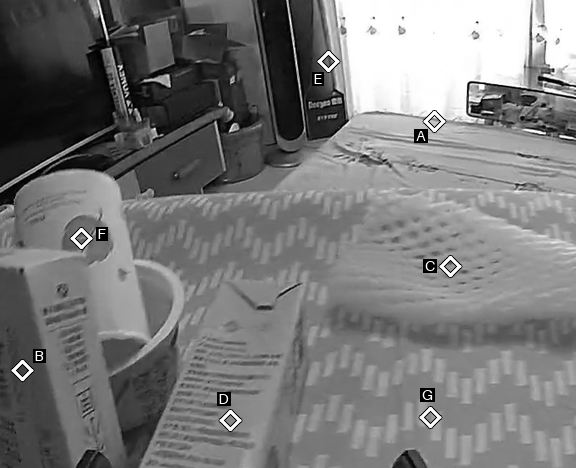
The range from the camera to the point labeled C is 27.1 cm.
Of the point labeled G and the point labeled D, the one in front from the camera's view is the point labeled D.
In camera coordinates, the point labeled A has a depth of 232.7 cm.
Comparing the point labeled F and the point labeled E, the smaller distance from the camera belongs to the point labeled F.
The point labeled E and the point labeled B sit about 270.5 cm from each other.
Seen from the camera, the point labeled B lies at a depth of 13.6 cm.
